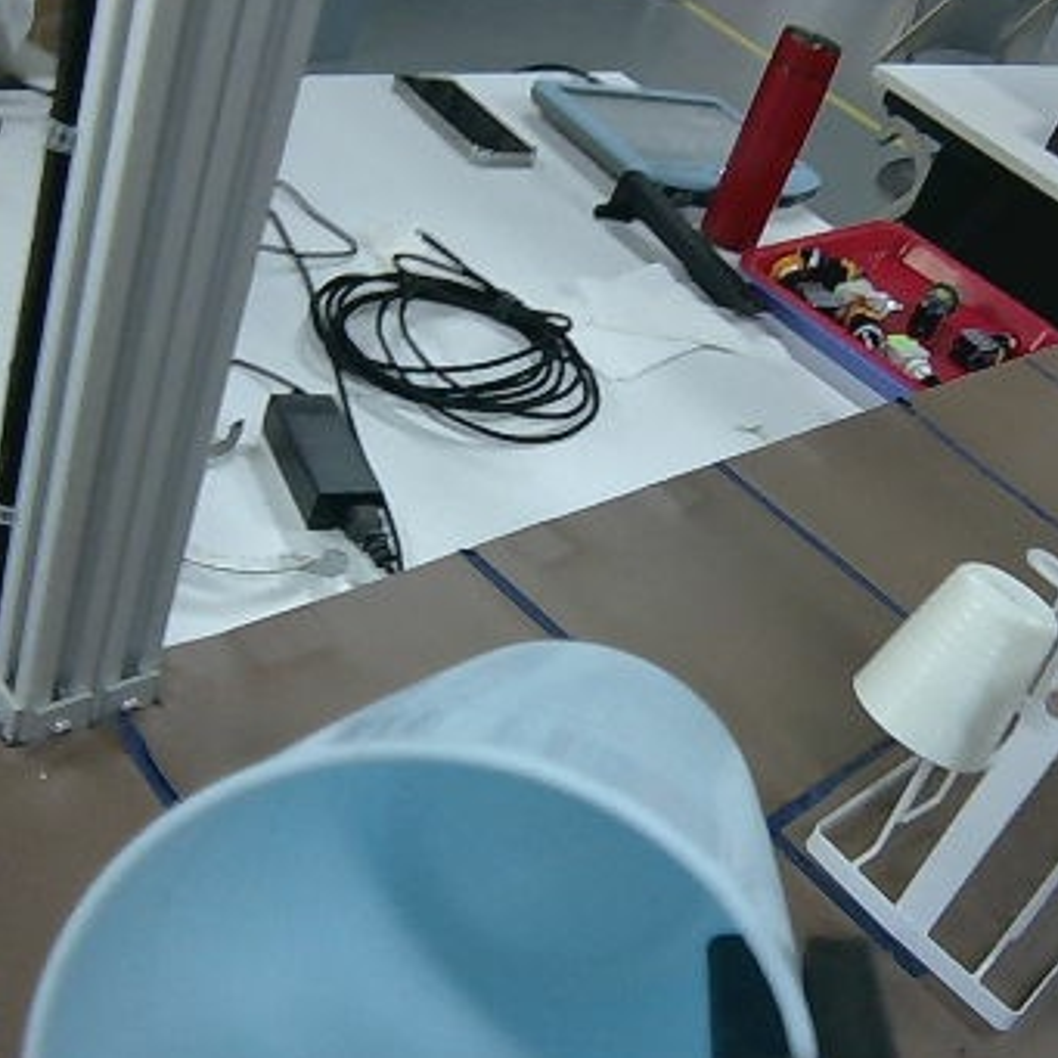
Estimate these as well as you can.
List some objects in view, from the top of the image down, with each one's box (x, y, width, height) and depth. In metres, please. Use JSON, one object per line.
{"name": "red cylinder", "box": [701, 25, 140, 226], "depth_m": 1.390}
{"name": "blue-gray tablet", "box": [534, 78, 288, 127], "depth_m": 1.576}
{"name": "coiled black cable", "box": [310, 233, 289, 211], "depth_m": 1.121}
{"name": "black power adapter", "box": [264, 394, 127, 177], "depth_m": 0.910}
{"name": "white cup", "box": [853, 562, 205, 211], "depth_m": 0.677}

